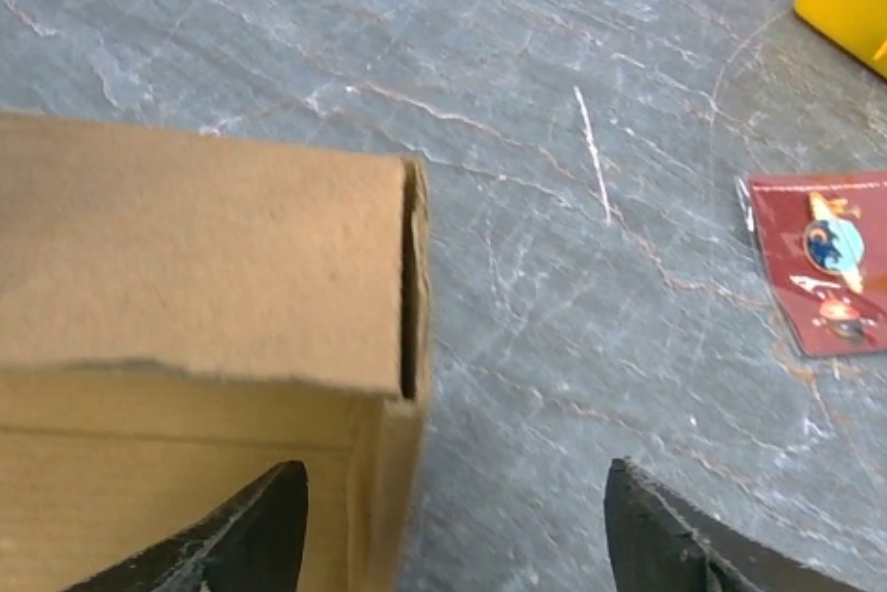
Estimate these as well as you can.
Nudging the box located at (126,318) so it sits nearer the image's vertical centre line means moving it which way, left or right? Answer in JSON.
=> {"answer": "right"}
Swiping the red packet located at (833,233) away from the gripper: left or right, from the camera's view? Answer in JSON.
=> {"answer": "right"}
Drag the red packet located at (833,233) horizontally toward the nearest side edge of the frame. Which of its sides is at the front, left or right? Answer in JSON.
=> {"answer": "right"}
